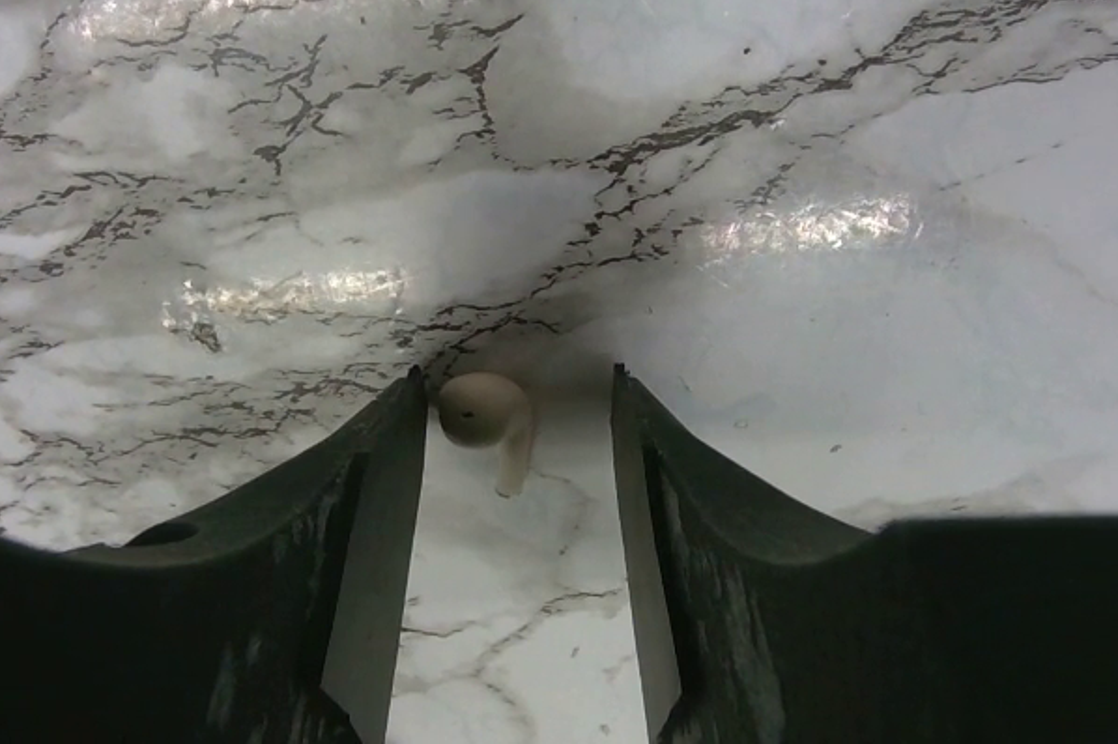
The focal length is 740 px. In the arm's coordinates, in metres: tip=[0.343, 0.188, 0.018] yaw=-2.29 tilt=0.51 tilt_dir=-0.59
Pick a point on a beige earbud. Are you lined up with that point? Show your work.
Beige earbud: pixel (487, 412)
Where the gripper would land: (517, 393)
Error right in the image ≈ -0.006 m
Error up in the image ≈ -0.002 m
Image right, in the arm's axes = (cos(yaw), sin(yaw)) = (cos(-2.29), sin(-2.29)) = (-0.659, -0.752)
Image up, in the arm's axes = (-sin(yaw), cos(yaw)) = (0.752, -0.659)
Move = error right · image right + error up · image up = -0.006 · (-0.659, -0.752) + (-0.002) · (0.752, -0.659) = (0.002, 0.006) m
Goal = tip + move = (0.343, 0.188) + (0.002, 0.006) = (0.345, 0.194) m
Length of the move = √(0.002² + 0.006²) = 0.006 m
Lined up (within 0.02 m)? 0.006 < 0.02, so yes
